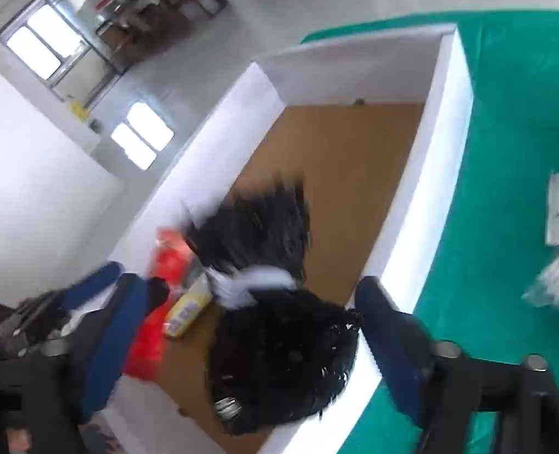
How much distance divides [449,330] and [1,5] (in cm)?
567.1

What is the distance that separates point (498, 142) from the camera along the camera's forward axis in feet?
0.924

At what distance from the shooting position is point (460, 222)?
0.269 m

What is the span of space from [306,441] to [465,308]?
15.4cm

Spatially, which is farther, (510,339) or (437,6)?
(437,6)

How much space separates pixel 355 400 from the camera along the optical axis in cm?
21.1

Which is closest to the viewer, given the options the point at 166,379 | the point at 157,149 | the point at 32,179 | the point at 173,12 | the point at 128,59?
the point at 166,379

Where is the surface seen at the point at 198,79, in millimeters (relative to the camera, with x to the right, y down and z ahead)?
(-634, -1160, 2456)

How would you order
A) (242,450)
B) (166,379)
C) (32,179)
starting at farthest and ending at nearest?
1. (32,179)
2. (166,379)
3. (242,450)

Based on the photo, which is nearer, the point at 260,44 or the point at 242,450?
the point at 242,450

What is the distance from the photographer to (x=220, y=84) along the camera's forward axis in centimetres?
217.8

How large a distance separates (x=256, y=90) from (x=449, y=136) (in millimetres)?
289

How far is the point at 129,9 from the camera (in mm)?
3558

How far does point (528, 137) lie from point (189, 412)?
431mm

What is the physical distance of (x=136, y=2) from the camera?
356.0 cm

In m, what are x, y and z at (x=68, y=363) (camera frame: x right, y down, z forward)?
(-0.050, 0.035, 0.067)

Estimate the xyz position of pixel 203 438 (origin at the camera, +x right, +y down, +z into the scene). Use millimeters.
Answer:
(-64, 200, 267)

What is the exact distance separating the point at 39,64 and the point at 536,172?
18.051 ft

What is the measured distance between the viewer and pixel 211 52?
2669 millimetres

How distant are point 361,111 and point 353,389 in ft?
1.083

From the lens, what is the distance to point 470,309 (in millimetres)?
229

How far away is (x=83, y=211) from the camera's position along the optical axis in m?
1.786

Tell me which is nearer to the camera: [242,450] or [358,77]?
[242,450]
